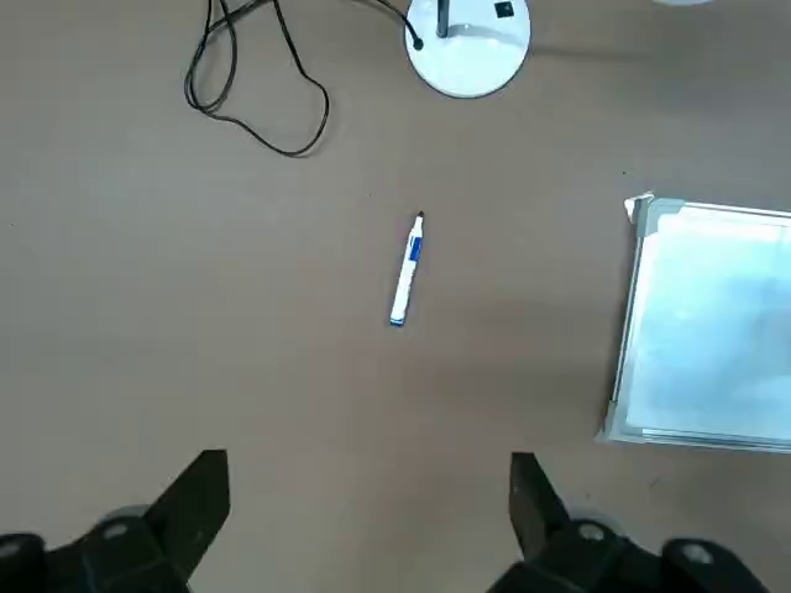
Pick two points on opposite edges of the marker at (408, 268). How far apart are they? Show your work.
Physical size ≈ 13.6 cm
Endpoints: (395, 326), (421, 211)
Size in the image = √((421 - 395)² + (326 - 211)²) = 118 px
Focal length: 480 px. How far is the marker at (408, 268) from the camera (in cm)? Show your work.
Distance = focal length · physical size / size in the image = 480 · 13.6 / 118 = 55.3 cm
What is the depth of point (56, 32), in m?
0.527
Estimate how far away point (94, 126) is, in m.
0.540
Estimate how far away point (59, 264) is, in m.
0.556
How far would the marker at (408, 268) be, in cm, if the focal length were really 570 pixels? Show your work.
Distance = focal length · physical size / size in the image = 570 · 13.6 / 118 = 65.7 cm
